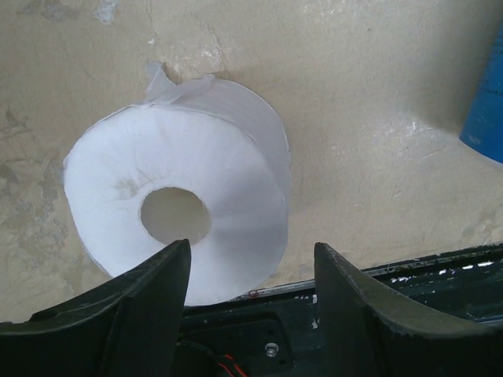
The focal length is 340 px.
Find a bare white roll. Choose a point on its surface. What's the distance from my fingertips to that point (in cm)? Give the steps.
Where the fingertips would meet: pixel (251, 246), depth ≈ 14.8 cm
Bare white roll: pixel (198, 140), depth ≈ 15.0 cm
Ahead = object depth − fingertip depth = 15.0 − 14.8 = 0.2 cm
Right of the fingertips ≈ -2.4 cm
Down from the fingertips ≈ -4.6 cm
Total distance = √(ahead² + right² + down²) = √(0.2² + (-2.4)² + (-4.6)²) = 5.2 cm
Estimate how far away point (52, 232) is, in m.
0.30
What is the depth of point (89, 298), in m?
0.08
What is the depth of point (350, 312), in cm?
8.4
